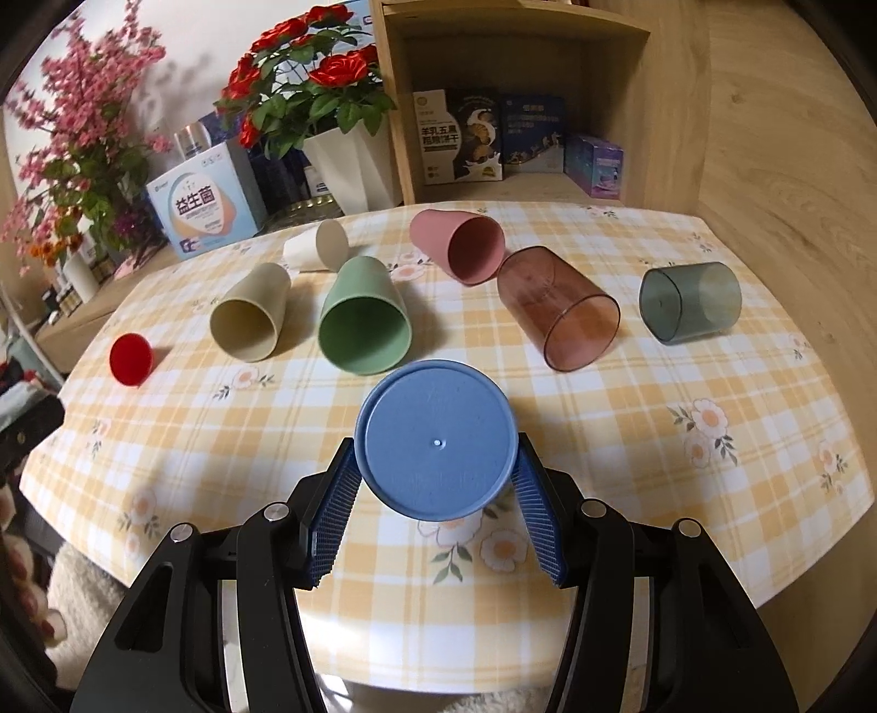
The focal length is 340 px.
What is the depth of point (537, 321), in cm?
22.8
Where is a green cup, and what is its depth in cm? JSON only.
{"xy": [363, 333], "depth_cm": 29.0}
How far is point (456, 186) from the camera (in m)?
0.646
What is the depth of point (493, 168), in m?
0.634
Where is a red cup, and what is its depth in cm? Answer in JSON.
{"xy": [467, 243], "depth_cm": 35.1}
